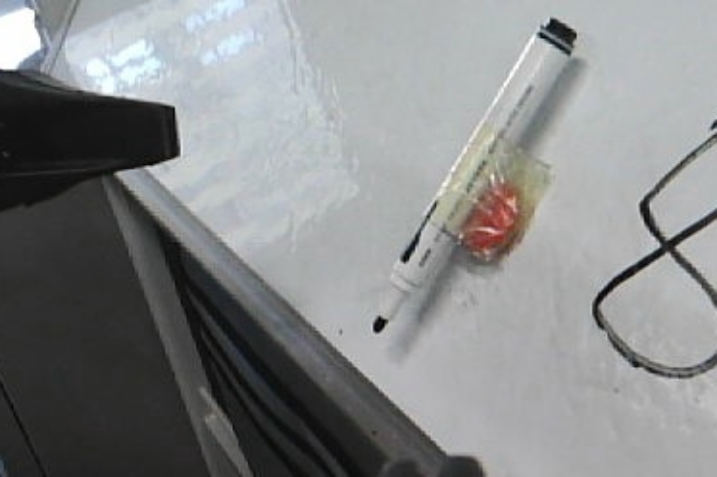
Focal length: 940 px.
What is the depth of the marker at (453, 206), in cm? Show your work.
Actual size ~ 15.0 cm
Endpoints: (379, 331), (564, 23)
Size in pixels = sqrt((564 - 379)**2 + (331 - 23)**2) = 359 px
Depth = focal length * actual size / size in pixels = 940 * 15.0 / 359 = 39.3 cm
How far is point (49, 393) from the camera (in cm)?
116.6
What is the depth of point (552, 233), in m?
0.35
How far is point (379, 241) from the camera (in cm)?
44.1
